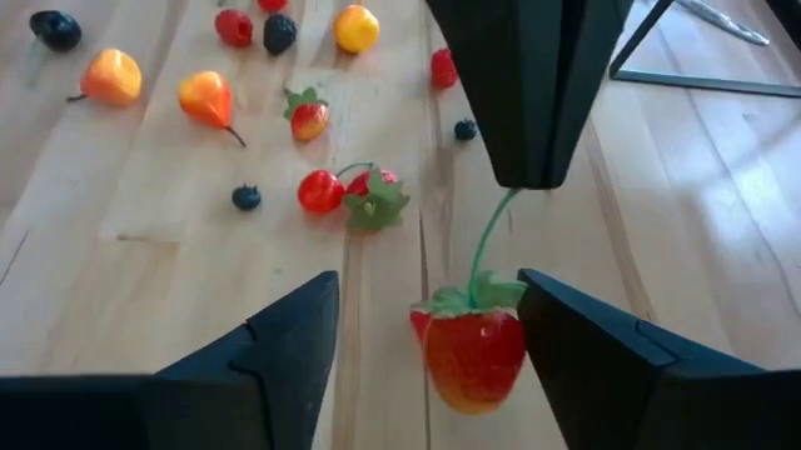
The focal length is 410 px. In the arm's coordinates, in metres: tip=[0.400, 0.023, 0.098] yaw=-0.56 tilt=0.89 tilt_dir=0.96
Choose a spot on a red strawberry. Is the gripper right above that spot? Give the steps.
Red strawberry: at (469, 356)
Going straight down, the gripper lands at: (402, 370)
Gap right in the picture ≈ 0.004 m
Gap up in the picture ≈ -0.020 m, ignoring height (the point only appears above the landing spot because of the viewpoint)
Picture right, in the arm's axes = (cos(yaw), sin(yaw)) = (cos(-0.56), sin(-0.56)) = (0.847, -0.531)
Picture up, in the arm's axes = (-sin(yaw), cos(yaw)) = (0.531, 0.847)
Move = gap right × picture right + gap up × picture up = 0.004 × (0.847, -0.531) + (-0.020) × (0.531, 0.847) = (-0.007, -0.019) m
New position = tip + move = (0.400, 0.023) + (-0.007, -0.019) = (0.393, 0.004) m
Length of the move = √((-0.007)² + (-0.019)²) = 0.02025 m
Lined up (within 0.02 m)? 0.02025 ≥ 0.02, so no
